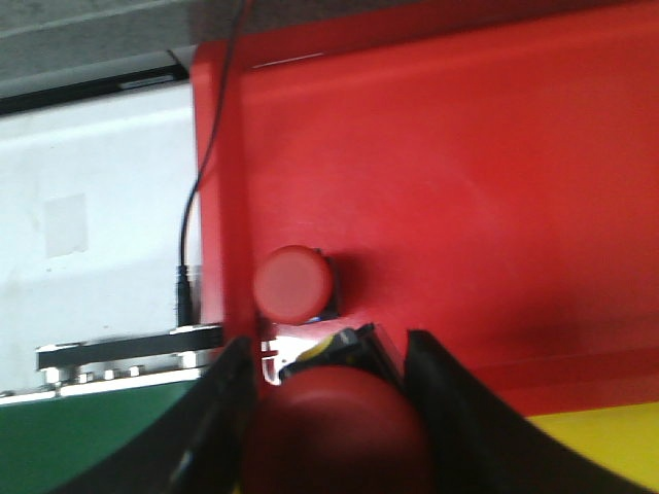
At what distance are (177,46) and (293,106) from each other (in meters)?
0.08

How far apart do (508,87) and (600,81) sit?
0.06m

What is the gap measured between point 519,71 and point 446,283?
144mm

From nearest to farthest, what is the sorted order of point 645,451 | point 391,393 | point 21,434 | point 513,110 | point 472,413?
point 472,413 < point 391,393 < point 21,434 < point 645,451 < point 513,110

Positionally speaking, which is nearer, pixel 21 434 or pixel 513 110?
pixel 21 434

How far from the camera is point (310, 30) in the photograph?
308 millimetres

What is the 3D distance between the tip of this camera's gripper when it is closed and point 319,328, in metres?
0.20

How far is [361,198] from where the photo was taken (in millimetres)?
327

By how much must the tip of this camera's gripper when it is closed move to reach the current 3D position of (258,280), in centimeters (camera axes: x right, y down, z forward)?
(-3.6, -1.0, 13.1)

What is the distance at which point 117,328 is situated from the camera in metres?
0.33

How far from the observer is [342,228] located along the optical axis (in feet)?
1.07

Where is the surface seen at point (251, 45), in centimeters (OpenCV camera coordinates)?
(-4.6, -11.8, 31.7)

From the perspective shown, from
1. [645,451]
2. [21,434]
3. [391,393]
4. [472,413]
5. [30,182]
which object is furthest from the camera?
[30,182]

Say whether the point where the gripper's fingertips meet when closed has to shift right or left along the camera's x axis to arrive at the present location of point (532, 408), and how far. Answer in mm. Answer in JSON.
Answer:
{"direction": "right", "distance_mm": 102}

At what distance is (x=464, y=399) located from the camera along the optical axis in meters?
0.08

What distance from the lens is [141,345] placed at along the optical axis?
0.26m

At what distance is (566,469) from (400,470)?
36 millimetres

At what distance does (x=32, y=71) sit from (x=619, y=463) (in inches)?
16.03

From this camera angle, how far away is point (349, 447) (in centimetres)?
9.5

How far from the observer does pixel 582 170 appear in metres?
0.31

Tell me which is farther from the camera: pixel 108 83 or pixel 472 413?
pixel 108 83

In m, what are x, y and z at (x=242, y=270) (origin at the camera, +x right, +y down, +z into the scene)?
(-0.052, 0.022, 0.316)

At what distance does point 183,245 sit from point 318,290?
0.389 ft

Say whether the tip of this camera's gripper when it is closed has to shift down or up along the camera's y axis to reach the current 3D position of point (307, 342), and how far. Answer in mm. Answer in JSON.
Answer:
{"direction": "down", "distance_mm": 34}

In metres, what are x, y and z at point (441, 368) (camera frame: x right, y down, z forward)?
(0.021, 0.025, 0.094)

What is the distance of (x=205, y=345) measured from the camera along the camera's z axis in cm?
25.4

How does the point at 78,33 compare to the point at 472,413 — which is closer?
the point at 472,413
